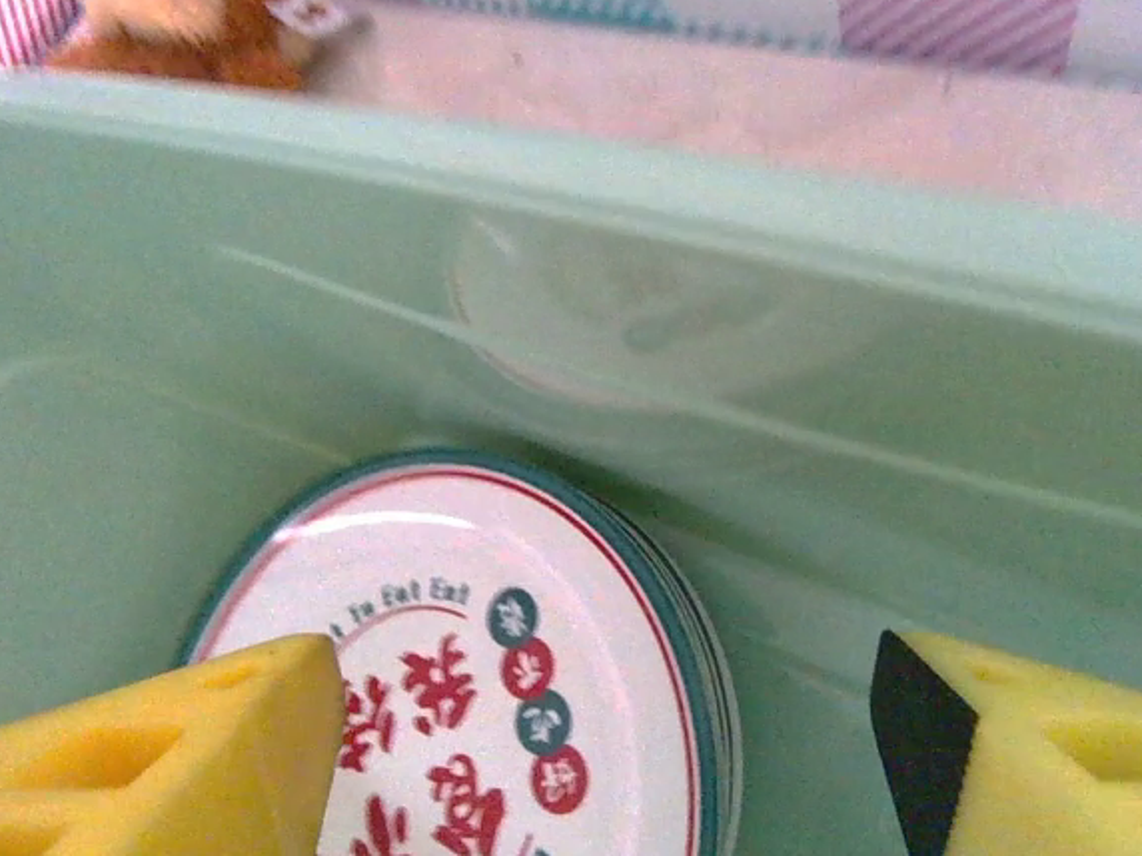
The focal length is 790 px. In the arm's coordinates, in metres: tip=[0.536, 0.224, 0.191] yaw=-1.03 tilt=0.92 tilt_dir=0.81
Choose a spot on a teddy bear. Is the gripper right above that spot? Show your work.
Teddy bear: pixel (180, 2)
Where the gripper would land: (789, 707)
Offset right in the picture ≈ -0.255 m
Offset up in the picture ≈ 0.323 m
Picture right, in the arm's axes = (cos(yaw), sin(yaw)) = (cos(-1.03), sin(-1.03)) = (0.515, -0.857)
Picture up, in the arm's axes = (-sin(yaw), cos(yaw)) = (0.857, 0.515)
Move = offset right · picture right + offset up · picture up = -0.255 · (0.515, -0.857) + 0.323 · (0.857, 0.515) = (0.145, 0.385) m
New position = tip + move = (0.536, 0.224) + (0.145, 0.385) = (0.681, 0.609) m
Length of the move = √(0.145² + 0.385²) = 0.411 m
Lined up (within 0.02 m)? 0.411 ≥ 0.02, so no
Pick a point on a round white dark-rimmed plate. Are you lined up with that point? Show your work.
Round white dark-rimmed plate: pixel (536, 705)
Where the gripper would land: (789, 707)
Offset right in the picture ≈ -0.062 m
Offset up in the picture ≈ 0.000 m
Picture right, in the arm's axes = (cos(yaw), sin(yaw)) = (cos(-1.03), sin(-1.03)) = (0.515, -0.857)
Picture up, in the arm's axes = (-sin(yaw), cos(yaw)) = (0.857, 0.515)
Move = offset right · picture right + offset up · picture up = -0.062 · (0.515, -0.857) + 0.000 · (0.857, 0.515) = (-0.032, 0.053) m
New position = tip + move = (0.536, 0.224) + (-0.032, 0.053) = (0.504, 0.277) m
Length of the move = √((-0.032)² + 0.053²) = 0.062 m
Lined up (within 0.02 m)? 0.062 ≥ 0.02, so no
